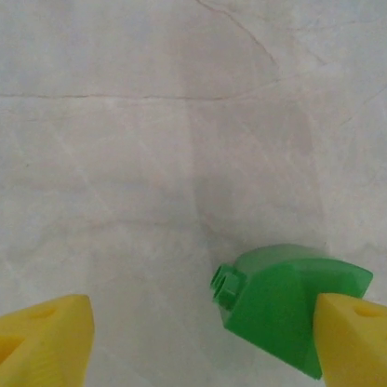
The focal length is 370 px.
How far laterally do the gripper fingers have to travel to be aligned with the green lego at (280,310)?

right by 2.0cm

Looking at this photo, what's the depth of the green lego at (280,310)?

9.5cm

